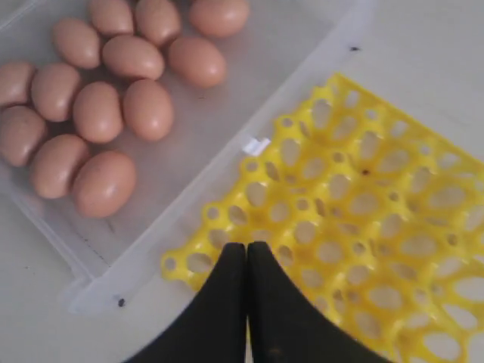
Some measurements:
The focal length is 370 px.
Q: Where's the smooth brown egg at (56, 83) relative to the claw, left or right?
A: Left.
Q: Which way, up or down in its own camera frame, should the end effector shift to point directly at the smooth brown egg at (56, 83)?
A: Up.
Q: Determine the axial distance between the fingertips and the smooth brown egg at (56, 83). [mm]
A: 225 mm.
